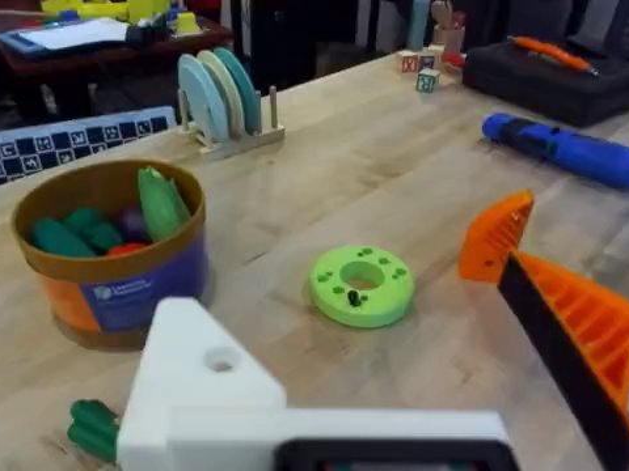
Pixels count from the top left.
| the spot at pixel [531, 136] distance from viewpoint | 62.4 centimetres |
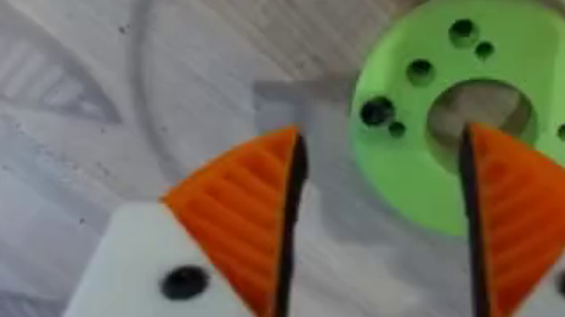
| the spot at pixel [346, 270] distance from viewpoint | 27.3 centimetres |
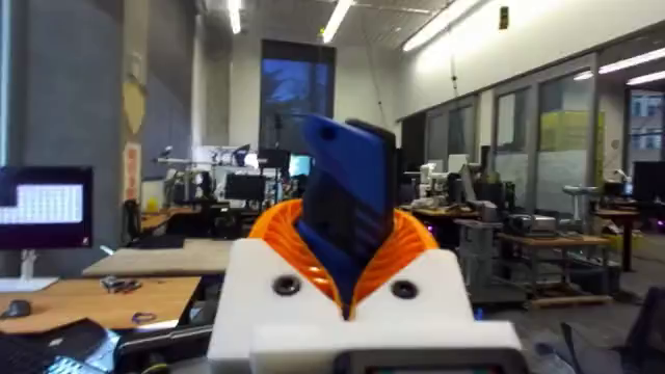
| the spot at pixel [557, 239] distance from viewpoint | 348.0 centimetres |
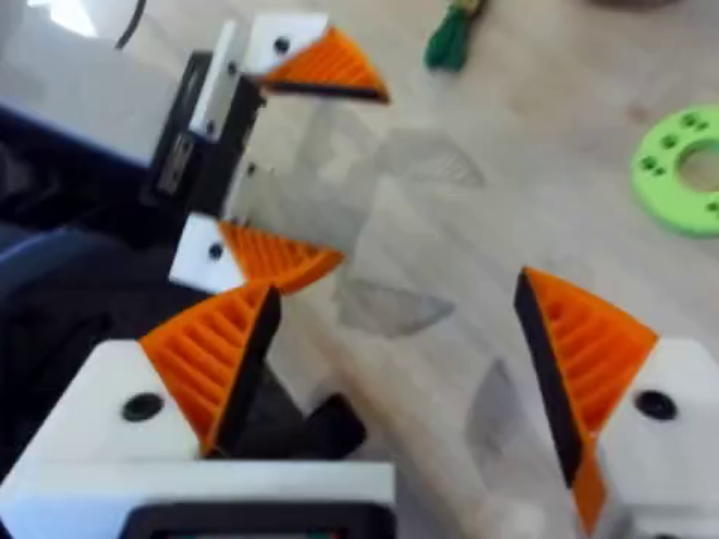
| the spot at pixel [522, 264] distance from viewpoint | 41.2 centimetres |
